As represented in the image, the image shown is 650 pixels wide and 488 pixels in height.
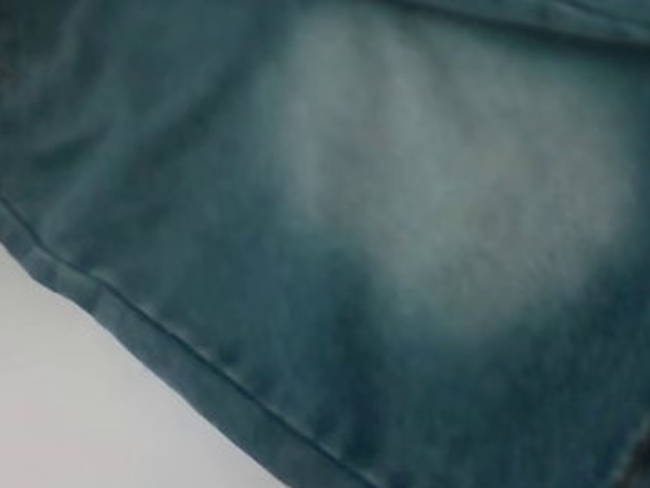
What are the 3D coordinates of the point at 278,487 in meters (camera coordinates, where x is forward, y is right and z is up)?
(0.342, -0.014, -0.075)

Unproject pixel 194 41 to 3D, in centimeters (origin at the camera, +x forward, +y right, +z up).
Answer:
(48.0, -5.5, 8.6)

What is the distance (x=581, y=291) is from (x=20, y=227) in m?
0.259

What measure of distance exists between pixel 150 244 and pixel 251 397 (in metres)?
0.093

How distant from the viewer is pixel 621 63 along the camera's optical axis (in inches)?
13.65

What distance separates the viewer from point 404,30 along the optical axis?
1.355 ft

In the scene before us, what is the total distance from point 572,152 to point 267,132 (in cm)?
13.2

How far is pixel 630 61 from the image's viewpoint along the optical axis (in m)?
0.345

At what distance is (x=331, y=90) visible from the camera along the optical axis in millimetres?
418

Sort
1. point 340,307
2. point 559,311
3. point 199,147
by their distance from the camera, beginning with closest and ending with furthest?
point 559,311 < point 340,307 < point 199,147

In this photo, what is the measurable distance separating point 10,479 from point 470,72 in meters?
0.221

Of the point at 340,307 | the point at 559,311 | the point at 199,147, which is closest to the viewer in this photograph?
the point at 559,311

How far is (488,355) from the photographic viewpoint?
1.052ft

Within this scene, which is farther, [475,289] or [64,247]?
[64,247]

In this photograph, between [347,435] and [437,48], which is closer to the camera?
[347,435]

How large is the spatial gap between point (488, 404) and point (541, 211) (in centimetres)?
6.4

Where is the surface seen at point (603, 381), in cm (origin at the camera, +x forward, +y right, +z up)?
(29.4, 7.5, -3.7)

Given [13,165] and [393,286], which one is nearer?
[393,286]

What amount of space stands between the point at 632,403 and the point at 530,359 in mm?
35

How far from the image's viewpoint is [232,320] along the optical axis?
384mm

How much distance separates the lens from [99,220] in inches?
17.76

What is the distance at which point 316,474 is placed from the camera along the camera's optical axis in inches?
13.09

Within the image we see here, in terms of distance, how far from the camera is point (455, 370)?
0.324m
